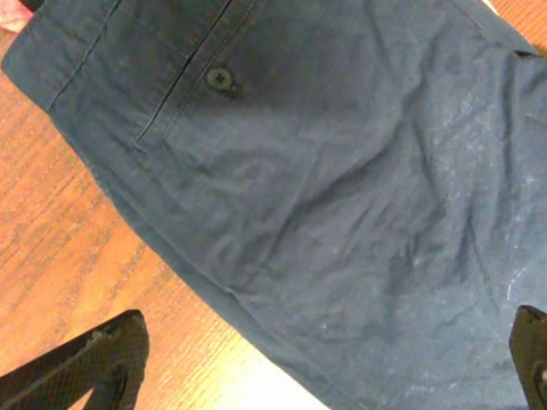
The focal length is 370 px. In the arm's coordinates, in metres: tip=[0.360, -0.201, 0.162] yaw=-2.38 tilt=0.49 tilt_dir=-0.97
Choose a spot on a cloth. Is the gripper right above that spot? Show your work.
Cloth: pixel (389, 180)
Spot straight below the gripper: (308, 268)
Error right in the image ≈ 0.053 m
Error up in the image ≈ 0.059 m
Image right, in the arm's axes = (cos(yaw), sin(yaw)) = (cos(-2.38), sin(-2.38)) = (-0.724, -0.690)
Image up, in the arm's axes = (-sin(yaw), cos(yaw)) = (0.690, -0.724)
Move = error right × image right + error up × image up = 0.053 × (-0.724, -0.690) + 0.059 × (0.690, -0.724) = (0.002, -0.079) m
New position = tip + move = (0.360, -0.201) + (0.002, -0.079) = (0.362, -0.280) m
Length of the move = √(0.002² + (-0.079)²) = 0.079 m
Lined up (within 0.02 m)? 0.079 ≥ 0.02, so no
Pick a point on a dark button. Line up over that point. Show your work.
Dark button: pixel (219, 74)
Spot straight below the gripper: (308, 268)
Error right in the image ≈ -0.058 m
Error up in the image ≈ 0.125 m
Image right, in the arm's axes = (cos(yaw), sin(yaw)) = (cos(-2.38), sin(-2.38)) = (-0.724, -0.690)
Image up, in the arm's axes = (-sin(yaw), cos(yaw)) = (0.690, -0.724)
Move = error right × image right + error up × image up = -0.058 × (-0.724, -0.690) + 0.125 × (0.690, -0.724) = (0.128, -0.050) m
New position = tip + move = (0.360, -0.201) + (0.128, -0.050) = (0.488, -0.251) m
Length of the move = √(0.128² + (-0.050)²) = 0.137 m
Lined up already (within 0.02 m)? 0.137 ≥ 0.02, so no
